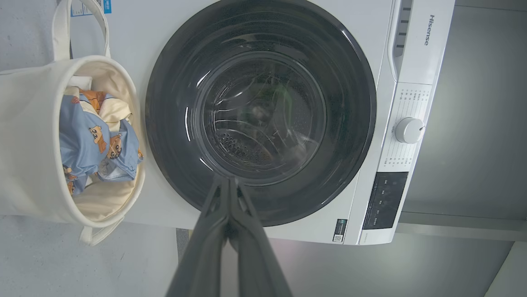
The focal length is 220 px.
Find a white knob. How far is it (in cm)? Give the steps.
Position in the image: (410, 126)
Edge pixels: (396, 127), (422, 133)
Apparent size = sqrt((422 - 396)^2 + (133 - 127)^2) = 27 px
Real size ≈ 5.2 cm
Distance = focal length * real size / apparent size = 220 * 5.2 / 27 = 42.4 cm
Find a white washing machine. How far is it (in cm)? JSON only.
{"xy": [293, 80], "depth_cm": 48.1}
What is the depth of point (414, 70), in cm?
43.2
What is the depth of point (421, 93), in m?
0.44
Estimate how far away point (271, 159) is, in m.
0.53
